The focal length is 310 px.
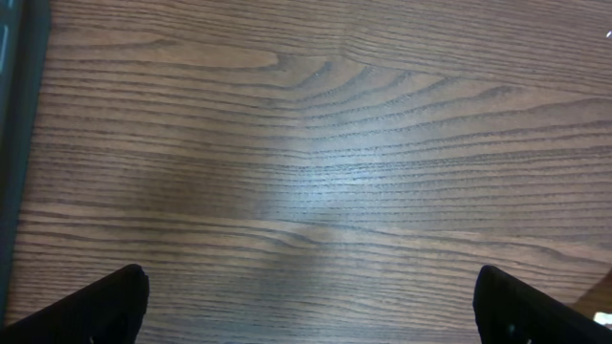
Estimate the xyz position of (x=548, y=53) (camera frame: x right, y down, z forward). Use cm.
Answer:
(20.0, -10.0, 25.5)

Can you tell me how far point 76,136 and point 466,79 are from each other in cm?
29.3

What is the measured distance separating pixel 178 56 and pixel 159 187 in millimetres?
96

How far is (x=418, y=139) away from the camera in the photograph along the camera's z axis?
239mm

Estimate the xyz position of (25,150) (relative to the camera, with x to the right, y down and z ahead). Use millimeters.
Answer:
(-189, -15, 206)

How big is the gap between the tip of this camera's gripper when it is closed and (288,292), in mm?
137

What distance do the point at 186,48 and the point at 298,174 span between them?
0.123 m

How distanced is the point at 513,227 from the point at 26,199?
0.355 metres

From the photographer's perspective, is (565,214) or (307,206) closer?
(307,206)

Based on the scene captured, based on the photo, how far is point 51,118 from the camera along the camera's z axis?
213mm

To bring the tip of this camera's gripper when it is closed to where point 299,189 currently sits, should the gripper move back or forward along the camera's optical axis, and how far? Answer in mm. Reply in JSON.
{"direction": "forward", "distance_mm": 132}

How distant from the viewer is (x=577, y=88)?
0.839ft

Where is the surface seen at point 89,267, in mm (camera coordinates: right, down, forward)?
(-148, 64, 209)

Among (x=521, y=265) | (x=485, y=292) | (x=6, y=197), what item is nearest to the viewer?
(x=485, y=292)

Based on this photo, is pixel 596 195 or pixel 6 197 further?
pixel 596 195

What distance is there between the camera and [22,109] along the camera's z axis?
0.200 meters

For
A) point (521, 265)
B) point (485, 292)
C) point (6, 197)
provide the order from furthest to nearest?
point (521, 265) > point (6, 197) > point (485, 292)

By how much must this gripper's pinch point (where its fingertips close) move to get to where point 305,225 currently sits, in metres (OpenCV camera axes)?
(0.000, 0.004, 0.130)

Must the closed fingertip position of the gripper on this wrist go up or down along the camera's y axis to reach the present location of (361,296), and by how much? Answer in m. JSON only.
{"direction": "down", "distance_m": 0.057}

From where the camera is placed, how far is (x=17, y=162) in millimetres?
202

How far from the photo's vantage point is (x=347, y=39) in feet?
0.781

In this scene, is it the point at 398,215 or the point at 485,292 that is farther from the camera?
the point at 398,215

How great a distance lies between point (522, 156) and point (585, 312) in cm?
13.3

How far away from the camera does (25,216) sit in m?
0.207

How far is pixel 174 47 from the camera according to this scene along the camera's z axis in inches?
8.83

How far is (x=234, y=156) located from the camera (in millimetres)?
224

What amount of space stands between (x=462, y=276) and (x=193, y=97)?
0.790 feet
